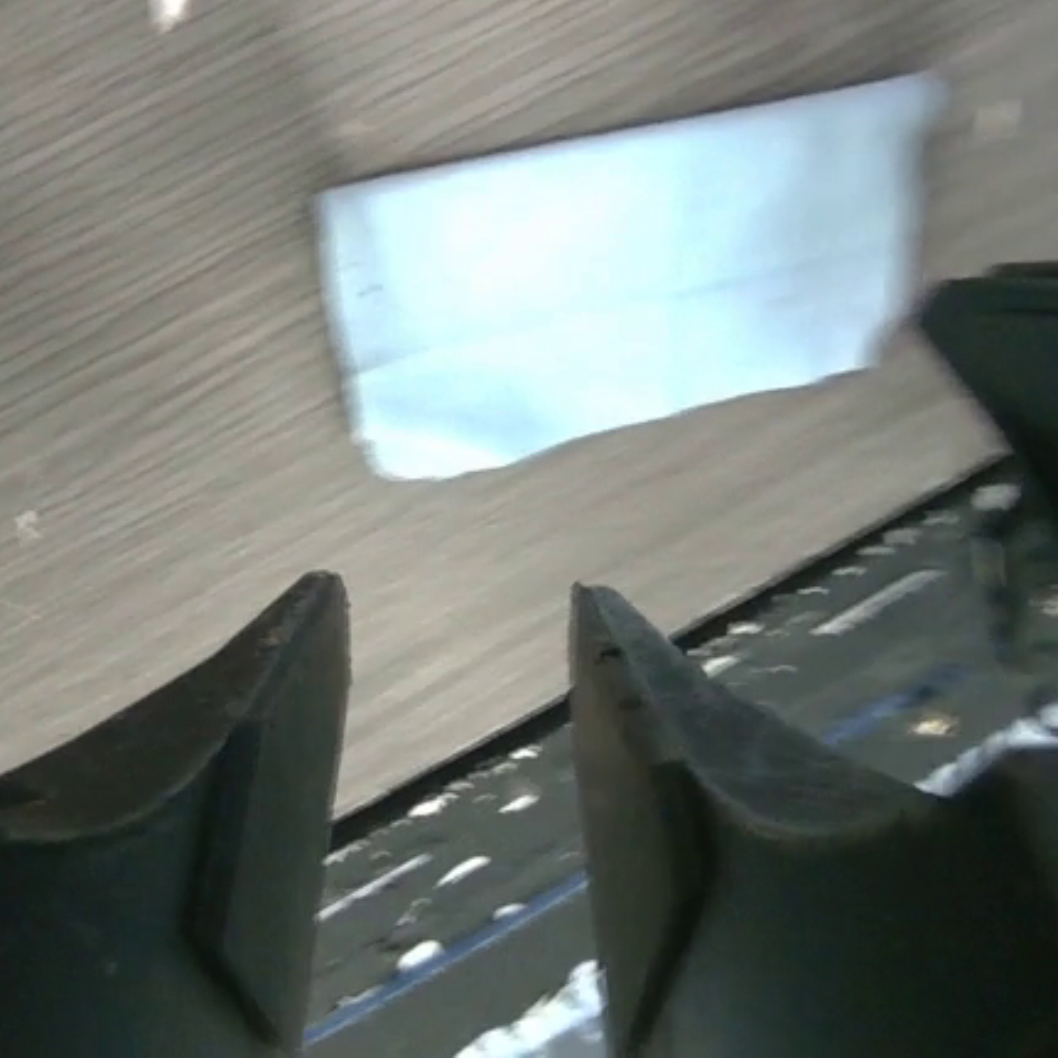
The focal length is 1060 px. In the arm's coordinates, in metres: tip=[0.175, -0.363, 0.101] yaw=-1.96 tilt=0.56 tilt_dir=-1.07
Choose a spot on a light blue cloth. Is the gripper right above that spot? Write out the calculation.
Light blue cloth: at (605, 283)
Going straight down, the gripper lands at: (308, 396)
Gap right in the picture: about 0.067 m
Gap up in the picture: about 0.019 m
Picture right, in the arm's axes = (cos(yaw), sin(yaw)) = (cos(-1.96), sin(-1.96)) = (-0.379, -0.925)
Picture up, in the arm's axes = (-sin(yaw), cos(yaw)) = (0.925, -0.379)
Move = gap right * picture right + gap up * picture up = 0.067 * (-0.379, -0.925) + 0.019 * (0.925, -0.379) = (-0.008, -0.069) m
Goal = tip + move = (0.175, -0.363) + (-0.008, -0.069) = (0.167, -0.432) m
Distance to move = sqrt((-0.008)^2 + (-0.069)^2) = 0.069 m
Lined up (within 0.02 m)? 0.069 >= 0.02, so no
